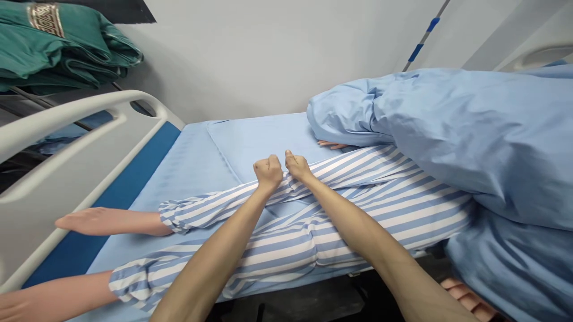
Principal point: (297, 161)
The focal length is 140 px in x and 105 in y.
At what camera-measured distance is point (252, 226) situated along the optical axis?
0.821 feet

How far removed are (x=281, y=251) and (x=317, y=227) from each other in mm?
95

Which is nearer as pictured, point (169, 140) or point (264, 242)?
point (264, 242)

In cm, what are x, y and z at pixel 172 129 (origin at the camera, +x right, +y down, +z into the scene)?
(-61.4, -21.2, 68.7)

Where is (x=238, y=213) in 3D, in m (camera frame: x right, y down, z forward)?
(-0.105, 0.123, 0.248)

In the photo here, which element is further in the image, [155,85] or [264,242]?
[155,85]

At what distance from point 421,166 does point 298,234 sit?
36.5 centimetres

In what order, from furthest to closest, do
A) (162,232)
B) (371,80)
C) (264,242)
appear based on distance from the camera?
1. (371,80)
2. (162,232)
3. (264,242)

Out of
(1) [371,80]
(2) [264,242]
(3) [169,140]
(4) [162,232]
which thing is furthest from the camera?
(3) [169,140]

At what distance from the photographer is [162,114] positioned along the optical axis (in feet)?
2.11

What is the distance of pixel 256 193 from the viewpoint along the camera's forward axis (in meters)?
0.28

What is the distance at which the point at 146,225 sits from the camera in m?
0.33

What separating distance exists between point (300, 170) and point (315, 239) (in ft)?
0.63

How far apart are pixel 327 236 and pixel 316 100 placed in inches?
22.26

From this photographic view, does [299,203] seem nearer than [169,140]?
Yes

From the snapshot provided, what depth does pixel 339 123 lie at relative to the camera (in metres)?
0.48

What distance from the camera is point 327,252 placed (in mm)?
275

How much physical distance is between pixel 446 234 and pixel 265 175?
0.41 metres

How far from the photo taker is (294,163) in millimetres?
347

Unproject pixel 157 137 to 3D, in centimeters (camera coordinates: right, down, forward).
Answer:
(-59.1, -13.3, 58.9)

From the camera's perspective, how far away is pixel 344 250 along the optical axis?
27.3 cm

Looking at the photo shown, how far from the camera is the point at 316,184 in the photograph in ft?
1.04

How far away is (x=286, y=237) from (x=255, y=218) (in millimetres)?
99
